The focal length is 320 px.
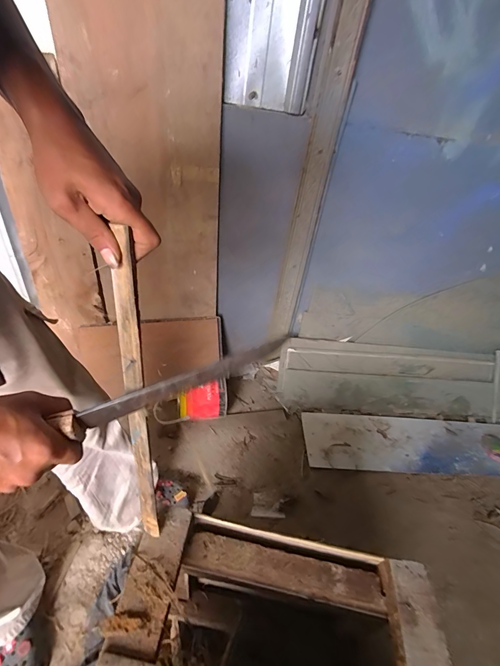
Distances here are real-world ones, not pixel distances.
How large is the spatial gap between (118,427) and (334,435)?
0.769 meters

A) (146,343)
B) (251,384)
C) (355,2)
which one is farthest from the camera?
(251,384)

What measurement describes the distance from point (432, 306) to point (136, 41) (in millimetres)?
1198

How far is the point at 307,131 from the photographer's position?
0.865 meters

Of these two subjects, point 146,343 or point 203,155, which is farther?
point 146,343

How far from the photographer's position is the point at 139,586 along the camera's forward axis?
39.8 centimetres

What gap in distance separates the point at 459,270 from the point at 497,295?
0.180 metres

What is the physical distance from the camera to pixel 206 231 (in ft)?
3.282

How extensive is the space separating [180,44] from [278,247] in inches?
22.90

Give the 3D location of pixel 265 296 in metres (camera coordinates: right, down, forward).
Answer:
(0.058, -0.139, 1.217)

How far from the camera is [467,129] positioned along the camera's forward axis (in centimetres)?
83.0

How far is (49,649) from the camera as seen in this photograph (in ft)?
2.123

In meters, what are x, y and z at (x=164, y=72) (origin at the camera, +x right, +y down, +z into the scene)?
(-0.208, -0.635, 0.776)

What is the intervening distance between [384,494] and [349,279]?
808mm

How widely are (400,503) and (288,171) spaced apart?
1081 mm

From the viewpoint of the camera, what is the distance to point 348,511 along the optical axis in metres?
0.952

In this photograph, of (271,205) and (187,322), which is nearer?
(271,205)

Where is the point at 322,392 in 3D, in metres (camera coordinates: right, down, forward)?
(0.273, 0.226, 1.205)

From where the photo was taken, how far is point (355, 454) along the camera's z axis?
1082mm

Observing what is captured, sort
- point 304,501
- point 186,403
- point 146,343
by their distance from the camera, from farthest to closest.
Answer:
point 146,343, point 186,403, point 304,501

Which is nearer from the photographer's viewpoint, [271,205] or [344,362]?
[271,205]

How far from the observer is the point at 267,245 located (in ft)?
3.674

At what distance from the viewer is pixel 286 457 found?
106.6cm
